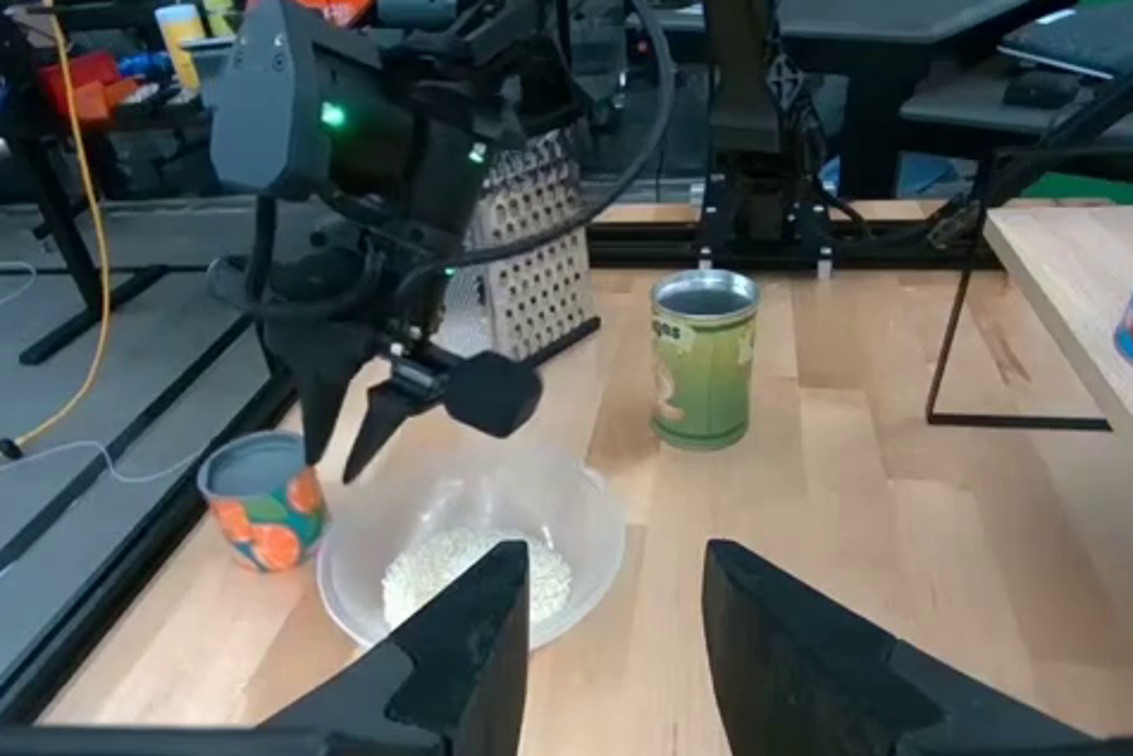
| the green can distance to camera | 494 millimeters. |
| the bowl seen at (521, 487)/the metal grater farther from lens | The metal grater. |
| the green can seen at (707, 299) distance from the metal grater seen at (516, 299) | 156 millimeters. |
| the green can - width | 58 millimeters. |
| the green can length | 116 millimeters. |
